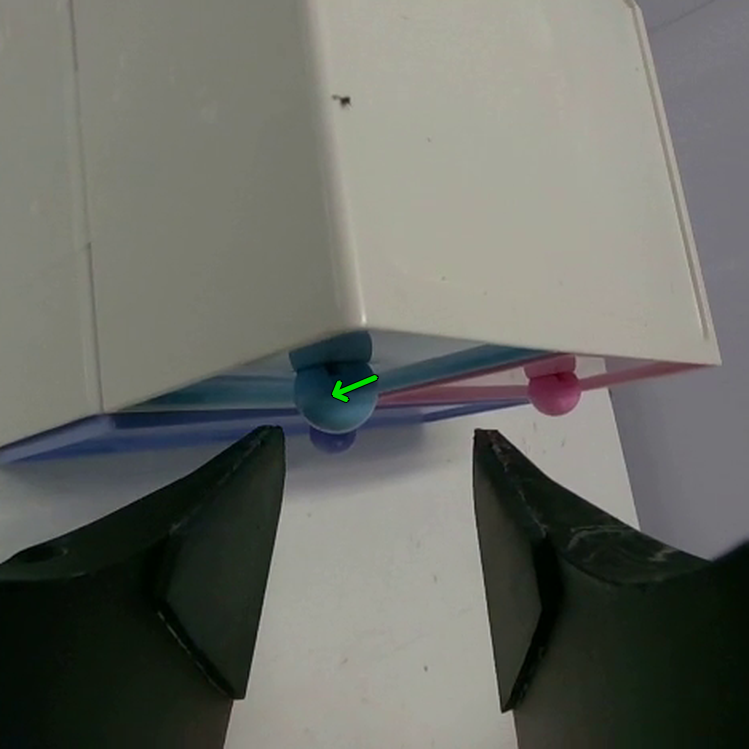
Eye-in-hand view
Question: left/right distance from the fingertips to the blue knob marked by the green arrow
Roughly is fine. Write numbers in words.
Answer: one centimetre to the left

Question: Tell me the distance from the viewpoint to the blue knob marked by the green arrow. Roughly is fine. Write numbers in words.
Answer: fourteen centimetres

